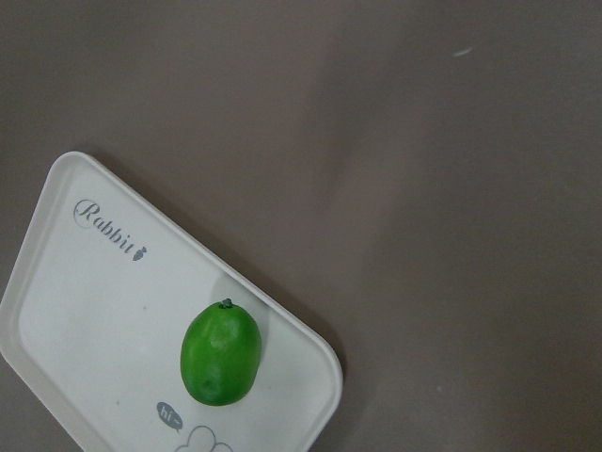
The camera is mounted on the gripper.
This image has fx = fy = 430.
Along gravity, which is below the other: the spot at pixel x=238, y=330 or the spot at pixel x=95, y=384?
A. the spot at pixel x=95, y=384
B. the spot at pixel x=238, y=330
A. the spot at pixel x=95, y=384

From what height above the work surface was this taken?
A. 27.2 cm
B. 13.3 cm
A. 27.2 cm

